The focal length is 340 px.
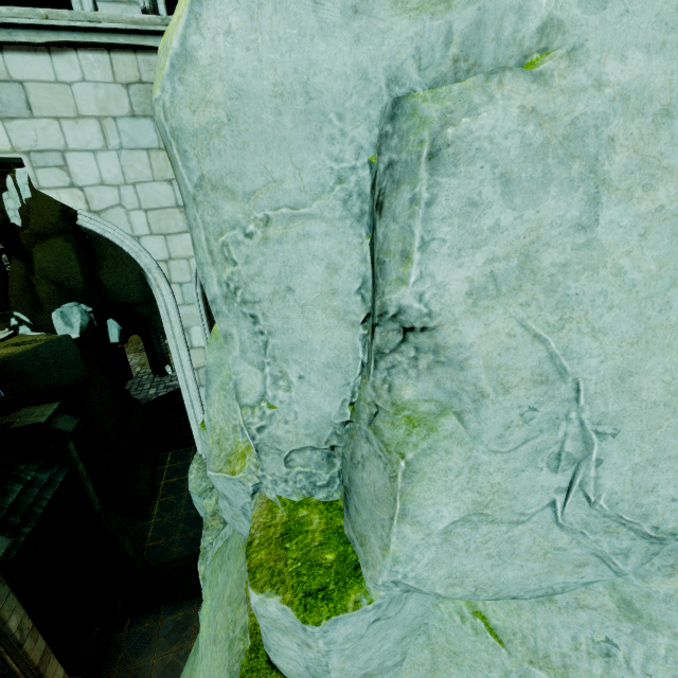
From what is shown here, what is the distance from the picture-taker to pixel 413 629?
78.3 inches

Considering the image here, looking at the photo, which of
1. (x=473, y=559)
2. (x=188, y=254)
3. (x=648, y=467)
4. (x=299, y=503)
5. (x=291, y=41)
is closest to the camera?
(x=291, y=41)

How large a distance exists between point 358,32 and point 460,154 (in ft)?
2.14

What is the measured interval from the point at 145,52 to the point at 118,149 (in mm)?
1372

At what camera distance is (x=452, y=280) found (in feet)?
4.09

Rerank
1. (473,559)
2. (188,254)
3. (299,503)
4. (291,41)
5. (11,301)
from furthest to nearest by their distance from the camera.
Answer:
(11,301)
(188,254)
(299,503)
(473,559)
(291,41)

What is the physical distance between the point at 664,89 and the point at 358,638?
8.50ft

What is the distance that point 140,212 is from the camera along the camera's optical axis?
5418 millimetres

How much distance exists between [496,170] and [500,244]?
245 mm

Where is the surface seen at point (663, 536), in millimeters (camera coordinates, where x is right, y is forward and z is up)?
(1400, 1462, -852)

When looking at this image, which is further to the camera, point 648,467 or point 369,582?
point 369,582

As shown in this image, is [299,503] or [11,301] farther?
[11,301]

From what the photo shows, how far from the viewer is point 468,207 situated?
1.18 metres

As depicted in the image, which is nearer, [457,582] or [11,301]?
[457,582]

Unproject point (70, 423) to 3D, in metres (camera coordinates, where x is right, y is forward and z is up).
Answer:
(-8.83, 11.15, -2.77)

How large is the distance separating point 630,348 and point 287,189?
1.50 meters

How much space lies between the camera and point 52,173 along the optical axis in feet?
16.3

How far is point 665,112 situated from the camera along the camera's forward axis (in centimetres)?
111

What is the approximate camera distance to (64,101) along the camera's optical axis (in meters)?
4.73

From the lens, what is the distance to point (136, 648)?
12.3 m

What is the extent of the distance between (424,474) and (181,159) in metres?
1.70

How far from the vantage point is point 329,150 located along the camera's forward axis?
1.42 meters

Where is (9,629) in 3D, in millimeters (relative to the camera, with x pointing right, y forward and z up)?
(-7274, 7473, -6410)
